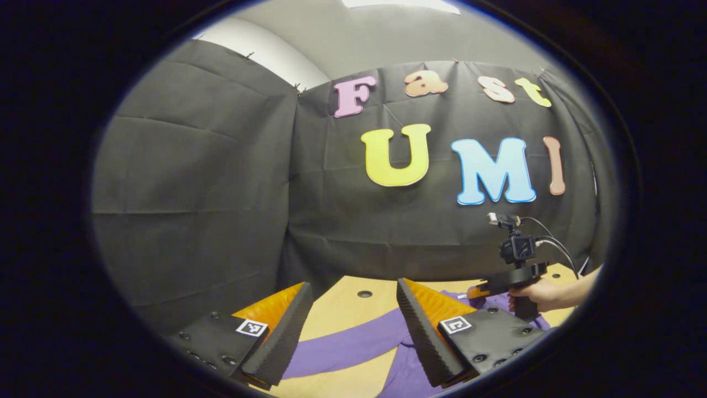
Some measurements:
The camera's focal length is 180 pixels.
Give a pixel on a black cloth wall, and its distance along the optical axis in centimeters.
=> (220, 183), 66.3 cm
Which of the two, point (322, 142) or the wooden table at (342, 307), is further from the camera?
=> point (322, 142)
